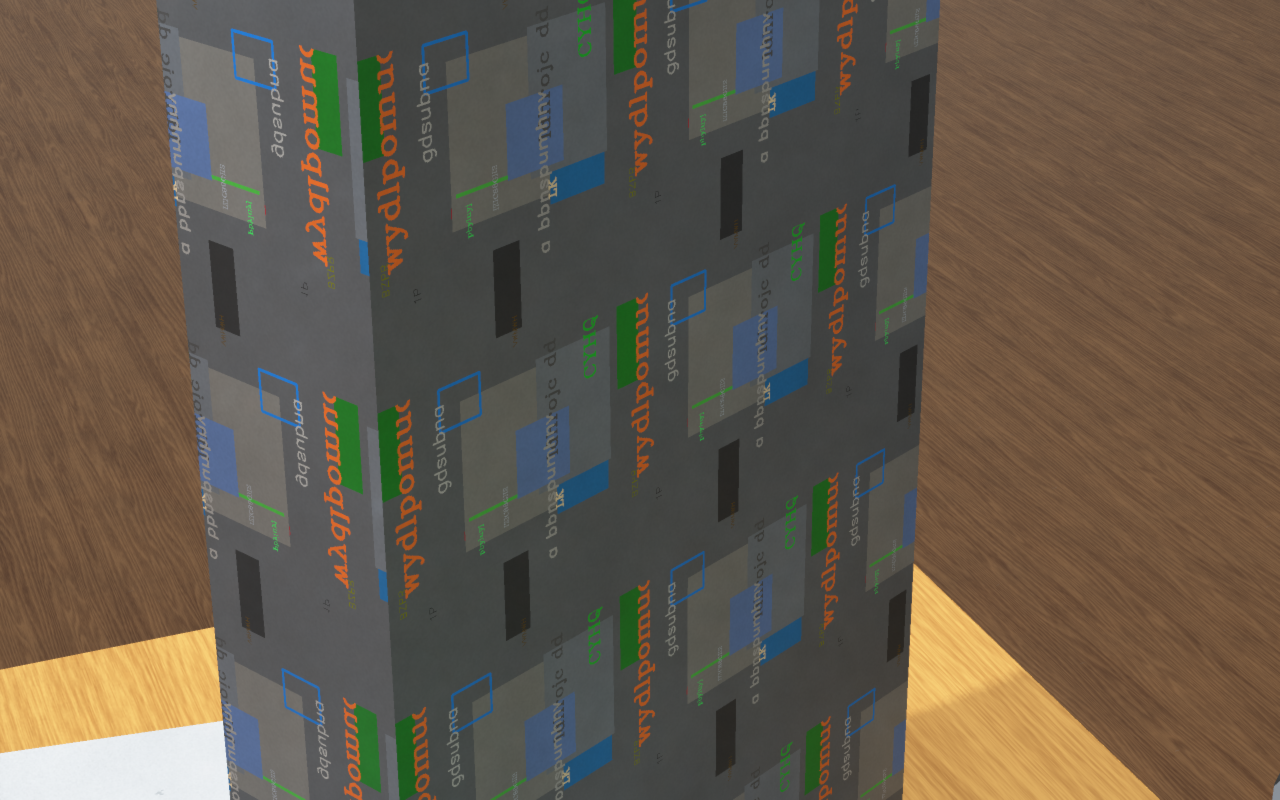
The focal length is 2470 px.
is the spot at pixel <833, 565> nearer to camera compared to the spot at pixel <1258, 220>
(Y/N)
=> Y.
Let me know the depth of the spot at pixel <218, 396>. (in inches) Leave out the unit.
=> 20.2
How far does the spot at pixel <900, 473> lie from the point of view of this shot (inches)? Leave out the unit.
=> 24.9
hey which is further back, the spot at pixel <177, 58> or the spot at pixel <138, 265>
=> spot at pixel <138, 265>
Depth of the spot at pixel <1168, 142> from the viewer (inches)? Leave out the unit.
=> 157.5
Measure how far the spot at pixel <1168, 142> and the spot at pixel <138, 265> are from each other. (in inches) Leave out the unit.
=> 65.2
